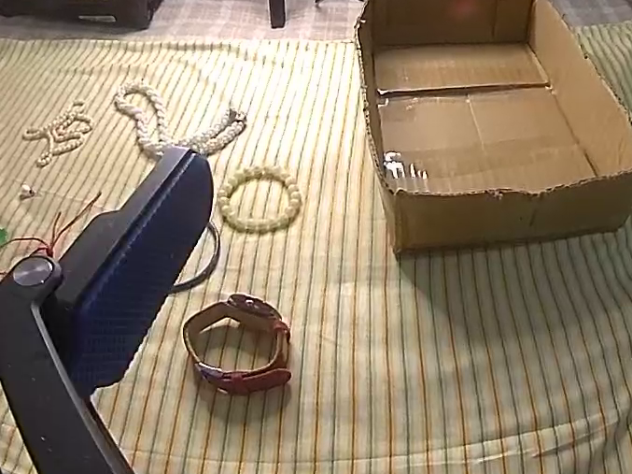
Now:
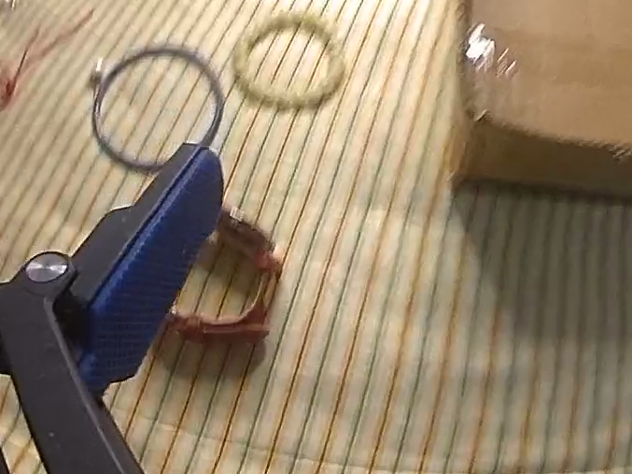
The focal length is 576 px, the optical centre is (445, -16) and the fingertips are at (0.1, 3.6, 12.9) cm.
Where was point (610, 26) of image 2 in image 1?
[491, 129]
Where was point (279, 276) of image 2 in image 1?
[289, 338]
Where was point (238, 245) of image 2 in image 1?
[254, 322]
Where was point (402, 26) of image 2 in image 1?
[335, 161]
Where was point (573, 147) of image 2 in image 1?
[472, 196]
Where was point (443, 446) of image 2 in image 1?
[439, 429]
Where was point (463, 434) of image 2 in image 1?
[451, 418]
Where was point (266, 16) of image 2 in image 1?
[234, 173]
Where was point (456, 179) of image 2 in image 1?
[397, 251]
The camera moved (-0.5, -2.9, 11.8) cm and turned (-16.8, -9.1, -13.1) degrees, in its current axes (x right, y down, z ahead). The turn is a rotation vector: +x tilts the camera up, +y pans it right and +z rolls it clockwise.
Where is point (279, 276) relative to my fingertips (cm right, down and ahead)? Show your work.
Match in image 1: (289, 338)
Lens distortion: too large to triangulate
Estimated depth ≈ 20.9 cm
Right of the camera ≈ -6.9 cm
Down from the camera ≈ 12.1 cm
From the fingertips = (right, down, depth) - fingertips = (-6.9, 12.1, 20.9) - (0.1, 3.6, 12.9) = (-7.0, 8.5, 8.0) cm
Would closing now pinch that exact spot? no
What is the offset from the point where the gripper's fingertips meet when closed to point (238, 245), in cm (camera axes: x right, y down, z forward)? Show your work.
Match in image 1: (254, 322)
Lens distortion: too large to triangulate
Estimated depth ≈ 21.0 cm
Right of the camera ≈ -8.6 cm
Down from the camera ≈ 10.8 cm
From the fingertips = (right, down, depth) - fingertips = (-8.6, 10.8, 21.0) - (0.1, 3.6, 12.9) = (-8.7, 7.2, 8.1) cm
Would closing now pinch that exact spot? no
